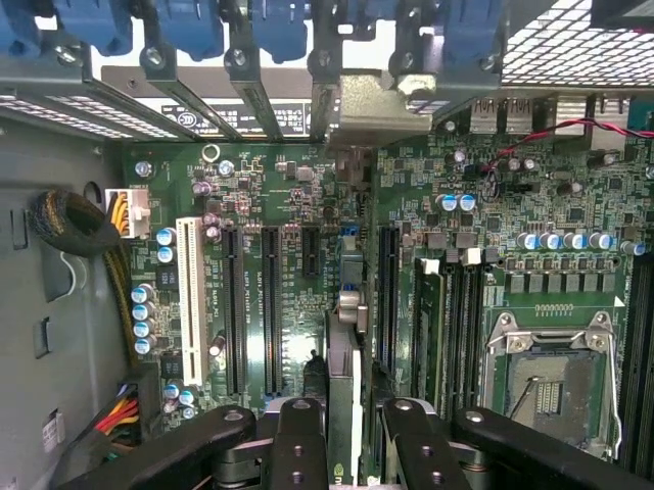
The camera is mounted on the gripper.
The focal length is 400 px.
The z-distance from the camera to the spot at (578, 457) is eight centimetres.
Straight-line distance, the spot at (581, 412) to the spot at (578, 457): eighteen centimetres.
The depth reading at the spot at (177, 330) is twenty-two centimetres.
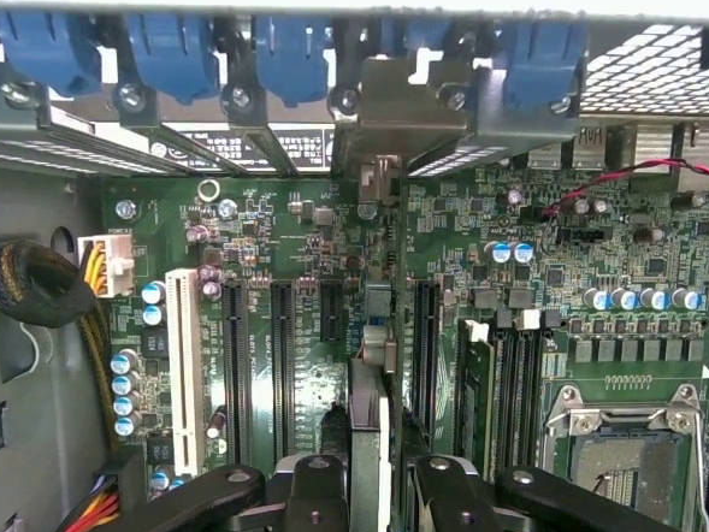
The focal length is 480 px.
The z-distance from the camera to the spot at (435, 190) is twenty centimetres.
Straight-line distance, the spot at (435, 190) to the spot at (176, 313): twelve centimetres.
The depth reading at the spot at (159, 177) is nineteen centimetres.
